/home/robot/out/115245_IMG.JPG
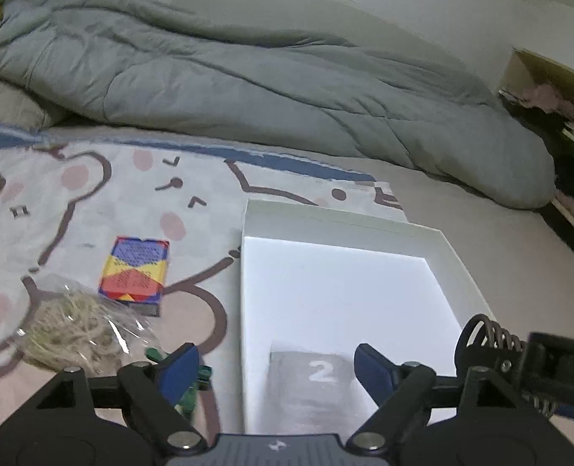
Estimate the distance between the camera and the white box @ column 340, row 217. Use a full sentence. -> The depth of the white box @ column 340, row 217 is 37.5 centimeters.
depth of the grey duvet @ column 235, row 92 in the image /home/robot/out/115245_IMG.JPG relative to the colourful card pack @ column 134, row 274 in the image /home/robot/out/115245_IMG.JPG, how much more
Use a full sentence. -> Seen from the camera, the grey duvet @ column 235, row 92 in the image /home/robot/out/115245_IMG.JPG lies further off than the colourful card pack @ column 134, row 274 in the image /home/robot/out/115245_IMG.JPG by about 33.3 centimeters.
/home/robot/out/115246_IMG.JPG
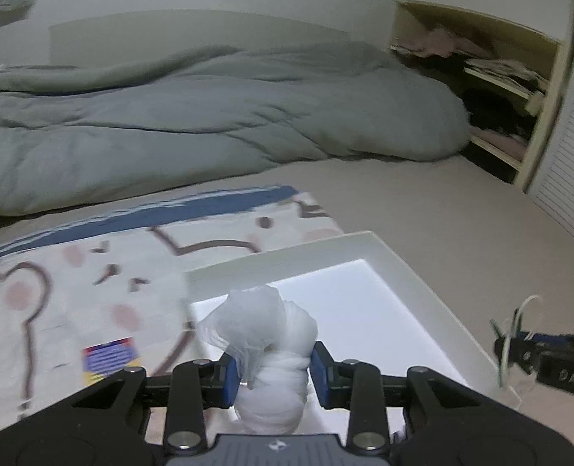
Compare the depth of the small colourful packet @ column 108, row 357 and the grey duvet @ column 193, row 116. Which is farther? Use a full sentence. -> Of the small colourful packet @ column 108, row 357 and the grey duvet @ column 193, row 116, the more remote from the camera is the grey duvet.
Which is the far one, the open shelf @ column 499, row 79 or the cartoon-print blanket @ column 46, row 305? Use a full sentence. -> As for the open shelf @ column 499, row 79 and the cartoon-print blanket @ column 46, row 305, the farther away is the open shelf.
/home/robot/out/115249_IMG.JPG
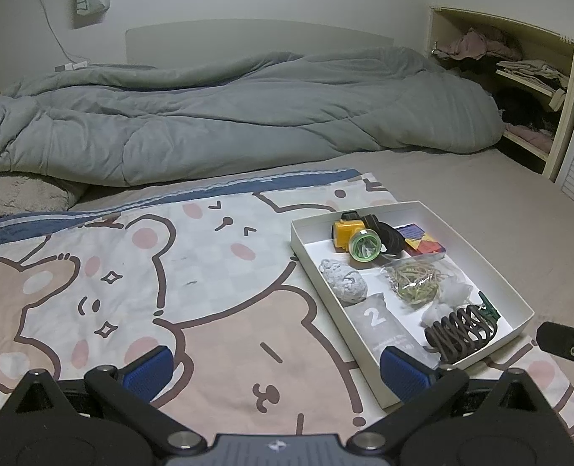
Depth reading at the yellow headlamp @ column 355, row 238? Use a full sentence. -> The picture puts the yellow headlamp @ column 355, row 238 at a depth of 45.5 centimeters.
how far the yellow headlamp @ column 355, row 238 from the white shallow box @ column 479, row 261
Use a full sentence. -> distance from the yellow headlamp @ column 355, row 238 to the white shallow box @ column 479, row 261 is roughly 21.9 centimeters
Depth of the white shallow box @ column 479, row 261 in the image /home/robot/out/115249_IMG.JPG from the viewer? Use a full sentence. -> The white shallow box @ column 479, row 261 in the image /home/robot/out/115249_IMG.JPG sits 44.3 centimeters from the camera.
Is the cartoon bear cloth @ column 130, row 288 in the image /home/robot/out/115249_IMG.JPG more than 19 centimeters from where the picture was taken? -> Yes
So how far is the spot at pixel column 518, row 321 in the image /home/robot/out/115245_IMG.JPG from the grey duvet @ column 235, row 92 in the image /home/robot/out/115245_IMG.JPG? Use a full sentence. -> A string stretched from the spot at pixel column 518, row 321 in the image /home/robot/out/115245_IMG.JPG to the grey duvet @ column 235, row 92 in the image /home/robot/out/115245_IMG.JPG would measure 67.7 centimeters.
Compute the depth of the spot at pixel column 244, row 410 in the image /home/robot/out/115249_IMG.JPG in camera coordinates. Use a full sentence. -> The spot at pixel column 244, row 410 in the image /home/robot/out/115249_IMG.JPG has a depth from the camera of 28.5 centimeters.
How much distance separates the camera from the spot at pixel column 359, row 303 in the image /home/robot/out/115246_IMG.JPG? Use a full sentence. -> Measured from the camera, the spot at pixel column 359, row 303 in the image /home/robot/out/115246_IMG.JPG is 39.5 centimeters away.
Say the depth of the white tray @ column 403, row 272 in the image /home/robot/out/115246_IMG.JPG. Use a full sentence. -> The depth at the white tray @ column 403, row 272 in the image /home/robot/out/115246_IMG.JPG is 39.6 centimeters.
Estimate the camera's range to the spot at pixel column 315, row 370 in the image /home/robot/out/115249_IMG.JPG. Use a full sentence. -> From where the picture was taken, the spot at pixel column 315, row 370 in the image /home/robot/out/115249_IMG.JPG is about 33.0 centimeters away.
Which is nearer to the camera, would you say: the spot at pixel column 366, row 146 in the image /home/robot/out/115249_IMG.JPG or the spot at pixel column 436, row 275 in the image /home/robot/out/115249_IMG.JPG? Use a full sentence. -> Comparing the spot at pixel column 366, row 146 in the image /home/robot/out/115249_IMG.JPG and the spot at pixel column 436, row 275 in the image /home/robot/out/115249_IMG.JPG, the smaller distance from the camera belongs to the spot at pixel column 436, row 275 in the image /home/robot/out/115249_IMG.JPG.
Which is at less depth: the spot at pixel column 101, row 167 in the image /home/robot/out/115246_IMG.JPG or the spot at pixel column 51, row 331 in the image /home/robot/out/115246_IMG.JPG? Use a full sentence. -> Of the two, the spot at pixel column 101, row 167 in the image /home/robot/out/115246_IMG.JPG and the spot at pixel column 51, row 331 in the image /home/robot/out/115246_IMG.JPG, the one nearest the camera is the spot at pixel column 51, row 331 in the image /home/robot/out/115246_IMG.JPG.
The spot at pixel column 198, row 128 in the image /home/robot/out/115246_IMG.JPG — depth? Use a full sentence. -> Seen from the camera, the spot at pixel column 198, row 128 in the image /home/robot/out/115246_IMG.JPG lies at a depth of 61.9 centimeters.
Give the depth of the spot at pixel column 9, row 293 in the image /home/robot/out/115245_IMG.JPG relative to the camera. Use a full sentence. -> As far as I can tell, the spot at pixel column 9, row 293 in the image /home/robot/out/115245_IMG.JPG is 21.1 centimeters from the camera.
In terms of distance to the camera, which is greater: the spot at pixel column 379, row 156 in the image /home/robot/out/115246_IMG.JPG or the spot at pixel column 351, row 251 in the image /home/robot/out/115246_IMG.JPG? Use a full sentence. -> Of the spot at pixel column 379, row 156 in the image /home/robot/out/115246_IMG.JPG and the spot at pixel column 351, row 251 in the image /home/robot/out/115246_IMG.JPG, the more remote from the camera is the spot at pixel column 379, row 156 in the image /home/robot/out/115246_IMG.JPG.
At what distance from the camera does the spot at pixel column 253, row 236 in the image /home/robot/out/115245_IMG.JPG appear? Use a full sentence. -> The depth of the spot at pixel column 253, row 236 in the image /home/robot/out/115245_IMG.JPG is 36.6 centimeters.
